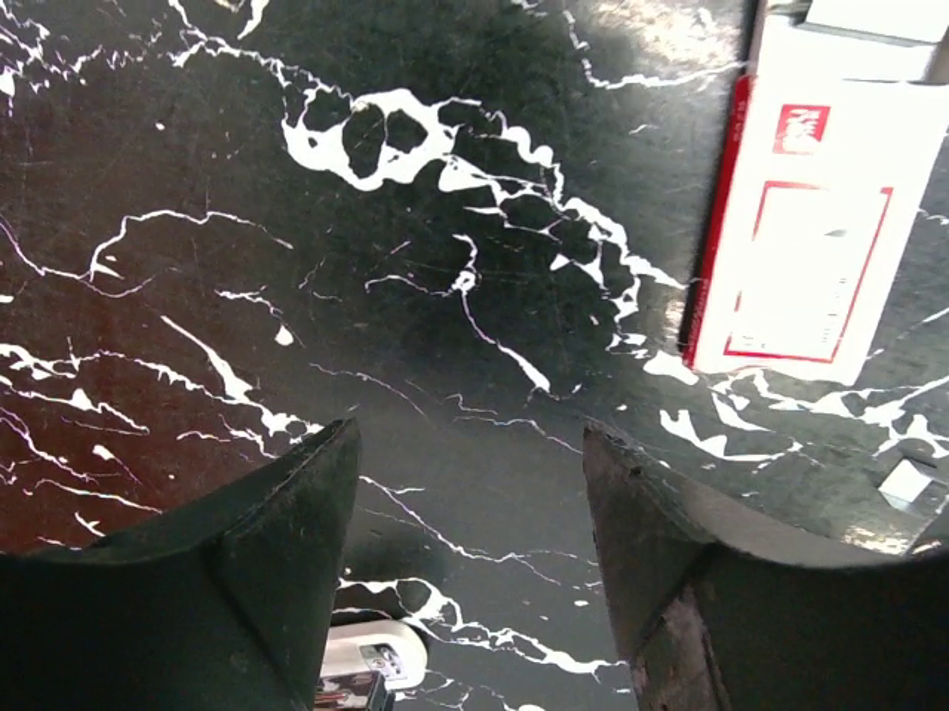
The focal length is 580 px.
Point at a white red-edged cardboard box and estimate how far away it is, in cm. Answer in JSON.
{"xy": [828, 159], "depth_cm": 12.0}
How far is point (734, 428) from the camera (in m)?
0.162
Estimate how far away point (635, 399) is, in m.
0.163
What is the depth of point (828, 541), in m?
0.077
